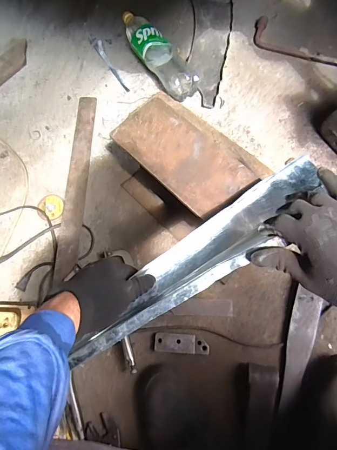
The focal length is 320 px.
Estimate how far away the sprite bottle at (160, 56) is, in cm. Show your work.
Edge pixels: (123, 13), (191, 96)
True size: about 30.0 cm
Size in the image = sqrt((191 - 123)^2 + (96 - 13)^2) = 107 px
Distance from the camera = focal length * true size / size in the image = 320 * 30.0 / 107 = 89.7 cm
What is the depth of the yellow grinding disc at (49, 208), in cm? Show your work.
Edge pixels: (52, 194), (52, 221)
True size: about 6.8 cm
Size in the image = 221 - 194 = 27 px
Distance from the camera = focal length * true size / size in the image = 320 * 6.8 / 27 = 80.6 cm
